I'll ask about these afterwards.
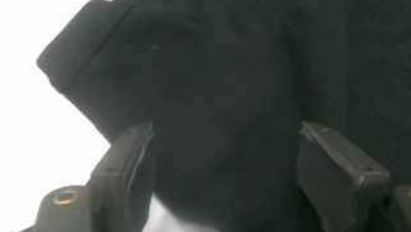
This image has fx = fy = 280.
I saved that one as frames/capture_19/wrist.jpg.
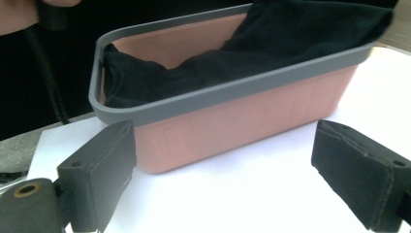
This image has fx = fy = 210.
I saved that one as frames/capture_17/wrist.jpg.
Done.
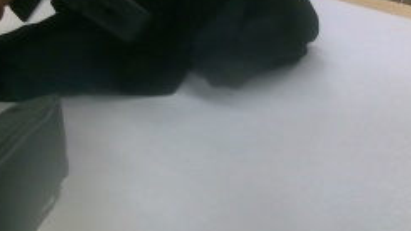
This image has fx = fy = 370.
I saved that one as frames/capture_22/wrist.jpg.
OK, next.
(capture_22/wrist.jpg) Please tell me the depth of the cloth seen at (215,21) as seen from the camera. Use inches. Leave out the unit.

10.3

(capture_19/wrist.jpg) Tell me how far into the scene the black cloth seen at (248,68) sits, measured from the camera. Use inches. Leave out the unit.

5.3

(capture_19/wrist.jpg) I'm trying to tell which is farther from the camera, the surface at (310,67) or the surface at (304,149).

surface at (310,67)

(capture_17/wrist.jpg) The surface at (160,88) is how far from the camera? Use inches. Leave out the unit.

10.0

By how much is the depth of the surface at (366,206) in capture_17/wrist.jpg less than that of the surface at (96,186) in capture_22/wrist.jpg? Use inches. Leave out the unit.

5.1

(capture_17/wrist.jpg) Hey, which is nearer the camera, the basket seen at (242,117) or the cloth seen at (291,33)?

basket

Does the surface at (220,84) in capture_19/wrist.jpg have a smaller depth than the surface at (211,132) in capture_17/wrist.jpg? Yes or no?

Yes

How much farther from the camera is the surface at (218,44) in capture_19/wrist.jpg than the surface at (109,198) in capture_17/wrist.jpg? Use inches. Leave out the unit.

2.7

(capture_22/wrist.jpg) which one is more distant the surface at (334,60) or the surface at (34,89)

surface at (334,60)

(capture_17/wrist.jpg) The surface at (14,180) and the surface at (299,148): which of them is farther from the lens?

surface at (14,180)

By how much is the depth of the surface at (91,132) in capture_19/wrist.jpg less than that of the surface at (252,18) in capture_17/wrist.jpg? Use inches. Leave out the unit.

7.3

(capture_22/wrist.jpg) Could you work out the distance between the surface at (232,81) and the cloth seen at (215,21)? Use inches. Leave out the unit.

1.8

